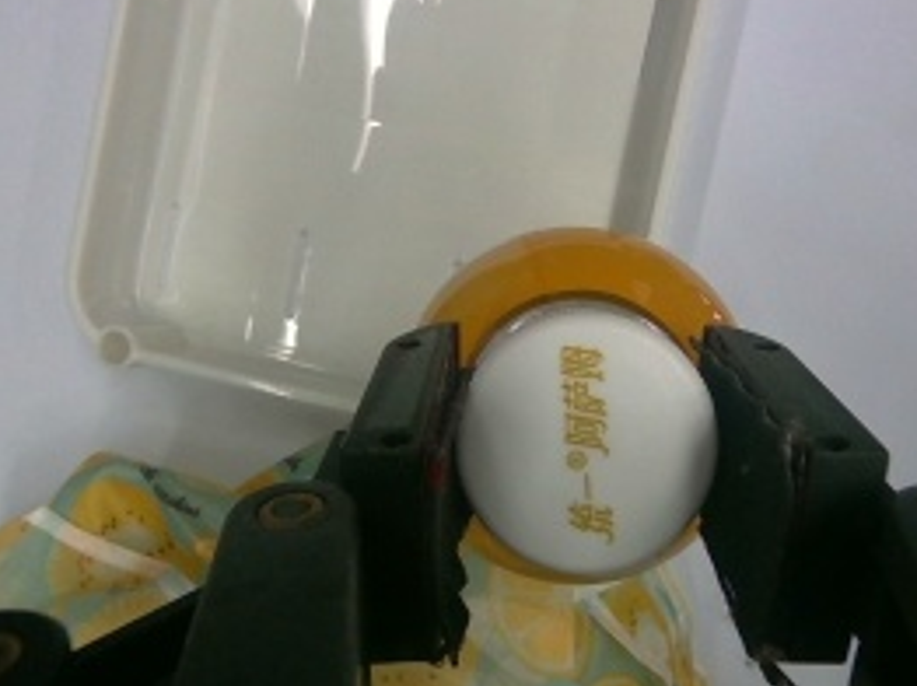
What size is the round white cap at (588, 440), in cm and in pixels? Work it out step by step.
Actual size ≈ 3.4 cm
Endpoints: (559, 573), (617, 310)
Size in the image = sqrt((617 - 559)^2 + (573 - 310)^2) = 269 px
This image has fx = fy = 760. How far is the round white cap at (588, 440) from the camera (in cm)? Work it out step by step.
Depth = focal length * actual size / size in the image = 760 * 3.4 / 269 = 9.6 cm
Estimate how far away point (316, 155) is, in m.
0.30
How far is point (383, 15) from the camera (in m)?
0.30
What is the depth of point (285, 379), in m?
0.29
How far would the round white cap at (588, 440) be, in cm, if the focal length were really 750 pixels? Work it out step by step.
Depth = focal length * actual size / size in the image = 750 * 3.4 / 269 = 9.5 cm
